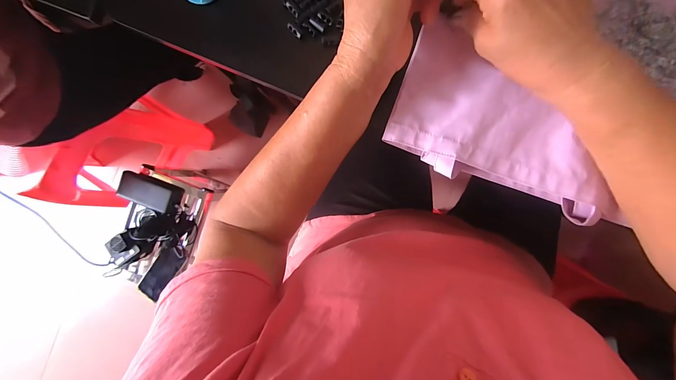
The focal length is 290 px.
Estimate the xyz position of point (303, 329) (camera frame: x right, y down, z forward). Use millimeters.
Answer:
(-24, 98, 203)

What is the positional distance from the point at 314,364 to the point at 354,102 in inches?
7.92

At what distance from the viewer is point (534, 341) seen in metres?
0.20

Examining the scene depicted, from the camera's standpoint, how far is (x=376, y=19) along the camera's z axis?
0.21 metres

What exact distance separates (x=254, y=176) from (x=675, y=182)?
330 mm

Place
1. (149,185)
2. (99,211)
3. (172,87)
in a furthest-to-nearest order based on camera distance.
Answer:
(172,87) > (99,211) > (149,185)

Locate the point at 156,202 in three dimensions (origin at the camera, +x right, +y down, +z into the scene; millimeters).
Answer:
(-480, 34, 761)

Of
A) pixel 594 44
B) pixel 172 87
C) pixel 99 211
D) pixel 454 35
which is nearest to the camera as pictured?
pixel 594 44

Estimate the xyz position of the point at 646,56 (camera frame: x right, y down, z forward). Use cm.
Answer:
(28.3, -12.3, 26.5)

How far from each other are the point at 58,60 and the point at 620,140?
2.693 ft

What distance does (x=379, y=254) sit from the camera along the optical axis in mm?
267

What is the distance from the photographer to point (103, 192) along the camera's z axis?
3.098 feet

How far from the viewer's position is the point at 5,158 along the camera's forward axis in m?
0.64

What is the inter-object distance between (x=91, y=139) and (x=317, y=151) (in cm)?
68.4

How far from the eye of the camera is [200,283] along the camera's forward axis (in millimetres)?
239

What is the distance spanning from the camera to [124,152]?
1224 millimetres

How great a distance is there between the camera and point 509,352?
0.20m

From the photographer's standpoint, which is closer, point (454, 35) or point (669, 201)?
point (669, 201)

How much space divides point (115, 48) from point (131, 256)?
49.9 cm

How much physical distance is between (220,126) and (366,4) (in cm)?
98.7

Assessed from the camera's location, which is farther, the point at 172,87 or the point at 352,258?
the point at 172,87

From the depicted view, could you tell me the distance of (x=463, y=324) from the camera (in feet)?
0.70

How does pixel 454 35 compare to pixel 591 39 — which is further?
pixel 454 35
